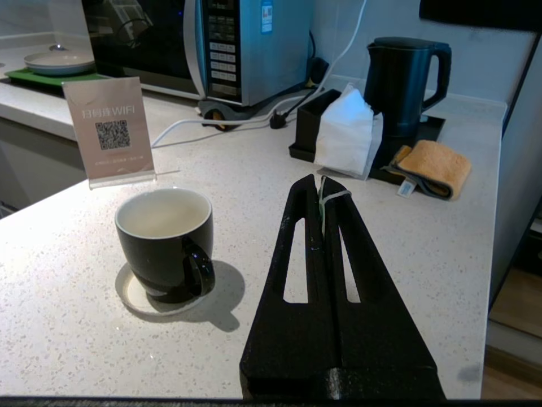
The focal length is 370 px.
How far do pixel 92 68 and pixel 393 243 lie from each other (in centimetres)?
99.7

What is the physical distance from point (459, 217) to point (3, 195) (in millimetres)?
1353

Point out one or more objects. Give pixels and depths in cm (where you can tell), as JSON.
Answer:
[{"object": "WiFi sign", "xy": [111, 130], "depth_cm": 55.6}, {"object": "cup", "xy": [164, 237]}, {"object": "black kettle", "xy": [401, 85], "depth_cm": 71.4}, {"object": "microwave", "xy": [241, 44], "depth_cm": 75.0}, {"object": "orange cloth", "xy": [435, 167], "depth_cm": 59.7}]

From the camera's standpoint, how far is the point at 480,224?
51.2 centimetres

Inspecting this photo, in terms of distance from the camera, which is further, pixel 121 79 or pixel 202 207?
pixel 121 79

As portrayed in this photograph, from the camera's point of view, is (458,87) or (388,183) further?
(458,87)

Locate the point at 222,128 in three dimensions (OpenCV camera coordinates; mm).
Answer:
(-102, -159, 782)

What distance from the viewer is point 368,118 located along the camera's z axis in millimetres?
657

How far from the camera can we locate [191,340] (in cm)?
34.6

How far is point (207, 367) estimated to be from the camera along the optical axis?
1.056 ft

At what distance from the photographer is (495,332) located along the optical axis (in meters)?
1.150

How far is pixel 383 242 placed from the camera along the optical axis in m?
0.476

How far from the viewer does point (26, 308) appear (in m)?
0.375

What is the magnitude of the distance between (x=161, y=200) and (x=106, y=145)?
0.232 metres

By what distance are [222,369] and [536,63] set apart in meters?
0.933

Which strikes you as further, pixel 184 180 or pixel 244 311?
pixel 184 180

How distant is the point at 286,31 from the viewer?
2.896ft

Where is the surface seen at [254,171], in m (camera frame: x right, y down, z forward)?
(-0.027, -0.054, 0.631)
